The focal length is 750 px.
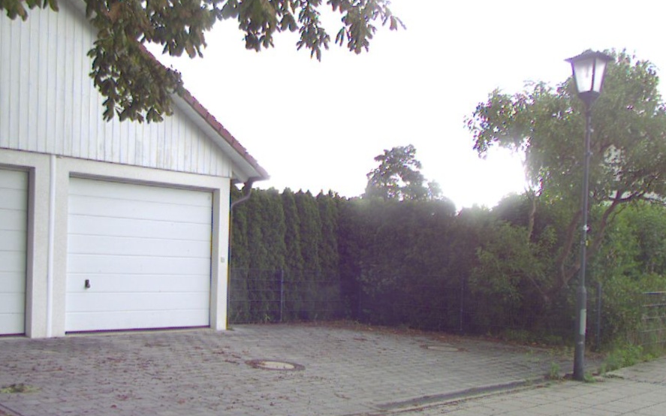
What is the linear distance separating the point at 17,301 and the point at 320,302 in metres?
7.70

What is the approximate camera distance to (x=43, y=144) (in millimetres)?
9896

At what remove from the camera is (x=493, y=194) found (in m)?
17.8

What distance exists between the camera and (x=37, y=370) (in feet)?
24.2

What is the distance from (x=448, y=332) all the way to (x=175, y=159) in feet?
21.2

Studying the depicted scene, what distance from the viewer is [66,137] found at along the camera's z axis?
10160mm

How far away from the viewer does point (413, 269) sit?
15897 millimetres

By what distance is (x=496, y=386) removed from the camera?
30.3 feet

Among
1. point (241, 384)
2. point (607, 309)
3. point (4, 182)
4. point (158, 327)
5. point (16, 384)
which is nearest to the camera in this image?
point (16, 384)

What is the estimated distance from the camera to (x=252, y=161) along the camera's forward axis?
12.5 meters

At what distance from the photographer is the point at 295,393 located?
24.9ft

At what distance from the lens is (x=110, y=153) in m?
10.7

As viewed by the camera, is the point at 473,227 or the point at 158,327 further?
the point at 473,227

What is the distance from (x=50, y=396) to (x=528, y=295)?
419 inches

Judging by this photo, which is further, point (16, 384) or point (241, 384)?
point (241, 384)

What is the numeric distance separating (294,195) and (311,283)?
1.85 m

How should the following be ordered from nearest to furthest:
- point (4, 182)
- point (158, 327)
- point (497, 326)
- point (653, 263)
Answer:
point (4, 182) → point (158, 327) → point (497, 326) → point (653, 263)

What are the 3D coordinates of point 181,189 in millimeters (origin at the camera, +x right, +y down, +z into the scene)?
(-2456, -293, 11948)

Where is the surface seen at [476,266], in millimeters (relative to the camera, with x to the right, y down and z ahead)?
(2502, 1024, 13832)

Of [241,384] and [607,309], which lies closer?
[241,384]

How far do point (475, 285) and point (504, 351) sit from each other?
1946 millimetres

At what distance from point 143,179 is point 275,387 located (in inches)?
190

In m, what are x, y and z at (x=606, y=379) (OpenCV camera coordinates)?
(3.53, 2.19, 10.33)
